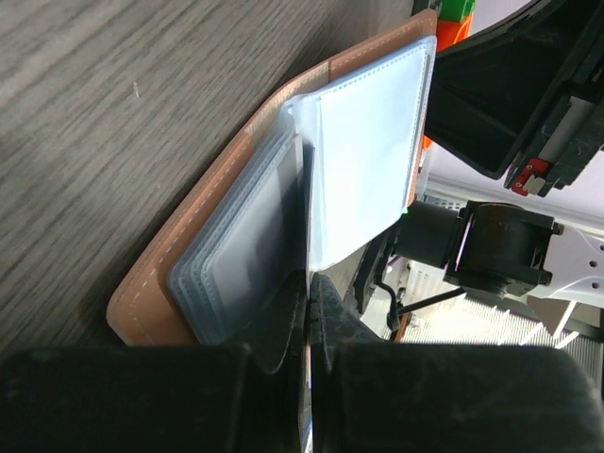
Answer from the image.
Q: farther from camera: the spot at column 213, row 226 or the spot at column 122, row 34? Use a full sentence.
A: For the spot at column 213, row 226 versus the spot at column 122, row 34, the deeper object is the spot at column 213, row 226.
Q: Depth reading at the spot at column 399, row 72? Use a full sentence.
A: The range from the camera to the spot at column 399, row 72 is 15 centimetres.
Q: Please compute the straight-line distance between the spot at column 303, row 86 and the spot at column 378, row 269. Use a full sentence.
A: The straight-line distance between the spot at column 303, row 86 and the spot at column 378, row 269 is 30 centimetres.
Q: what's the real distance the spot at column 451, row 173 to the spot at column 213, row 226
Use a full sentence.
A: The estimated distance from the spot at column 213, row 226 to the spot at column 451, row 173 is 67 centimetres.
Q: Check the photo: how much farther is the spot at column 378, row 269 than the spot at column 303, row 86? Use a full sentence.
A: Depth-wise, the spot at column 378, row 269 exceeds the spot at column 303, row 86 by 27 centimetres.
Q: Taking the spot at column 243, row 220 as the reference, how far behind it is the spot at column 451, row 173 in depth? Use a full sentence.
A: The spot at column 451, row 173 is farther from the camera than the spot at column 243, row 220 by 60 centimetres.
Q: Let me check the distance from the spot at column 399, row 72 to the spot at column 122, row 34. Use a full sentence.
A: Going straight from the spot at column 399, row 72 to the spot at column 122, row 34 covers 11 centimetres.
